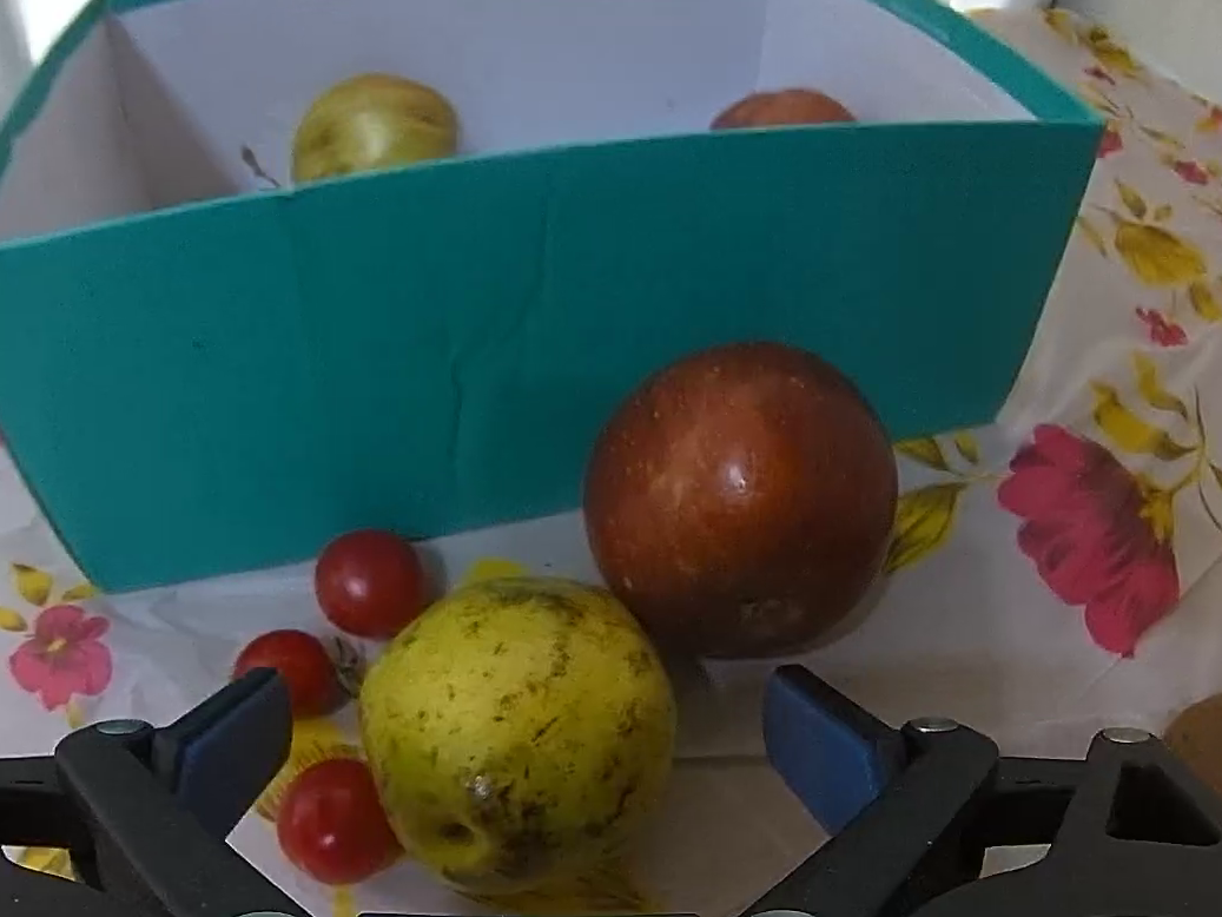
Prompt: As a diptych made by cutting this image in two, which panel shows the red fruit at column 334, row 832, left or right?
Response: Left.

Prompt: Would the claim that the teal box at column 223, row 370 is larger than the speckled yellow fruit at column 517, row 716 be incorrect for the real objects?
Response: No.

